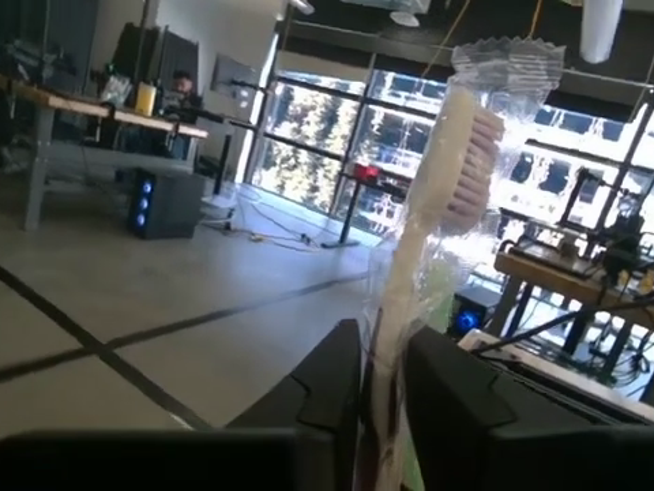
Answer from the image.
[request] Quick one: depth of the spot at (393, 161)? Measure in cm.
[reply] 455.5 cm from the camera.
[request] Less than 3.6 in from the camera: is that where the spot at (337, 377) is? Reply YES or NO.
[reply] YES
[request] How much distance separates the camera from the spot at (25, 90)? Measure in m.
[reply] Around 2.586 m.
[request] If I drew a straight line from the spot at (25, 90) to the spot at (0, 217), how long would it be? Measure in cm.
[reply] About 80.6 cm apart.
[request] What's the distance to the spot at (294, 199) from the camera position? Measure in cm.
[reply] Estimated at 508.5 cm.
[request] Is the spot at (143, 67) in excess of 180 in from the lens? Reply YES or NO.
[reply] NO
